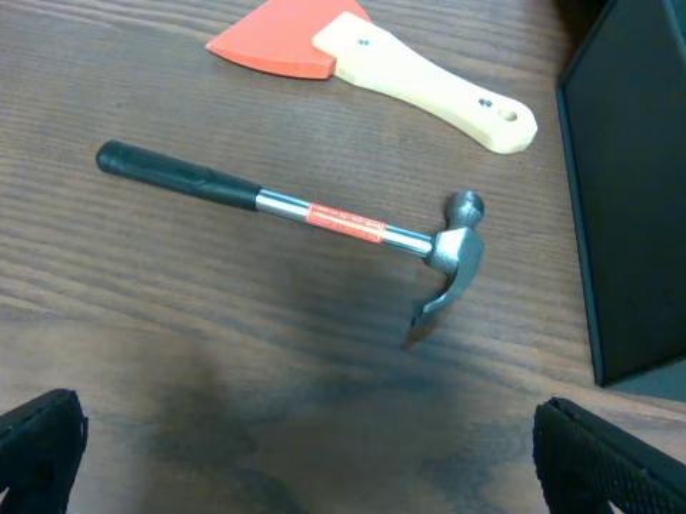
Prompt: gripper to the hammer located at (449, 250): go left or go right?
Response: The answer is right.

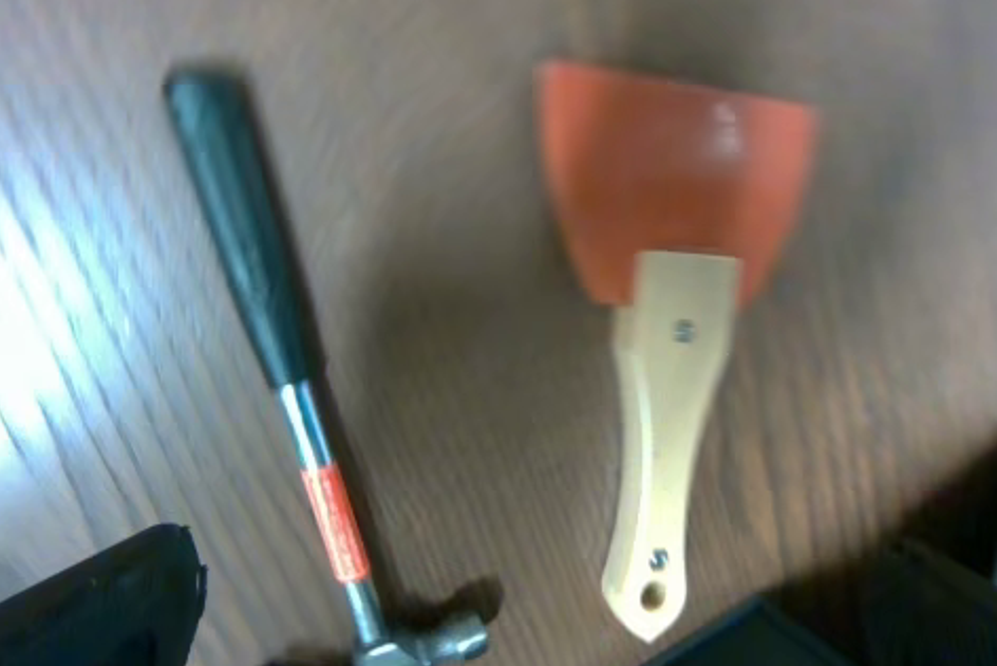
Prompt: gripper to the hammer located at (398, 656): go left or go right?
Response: The answer is left.

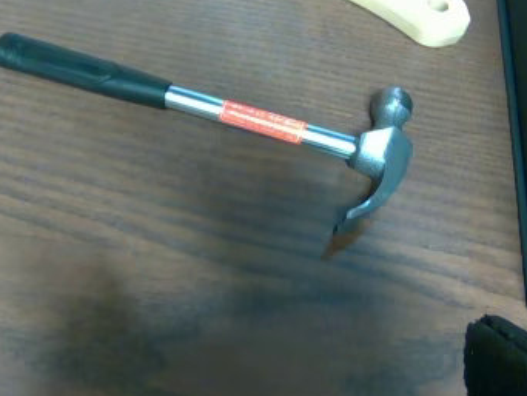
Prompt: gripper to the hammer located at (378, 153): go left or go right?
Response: The answer is right.

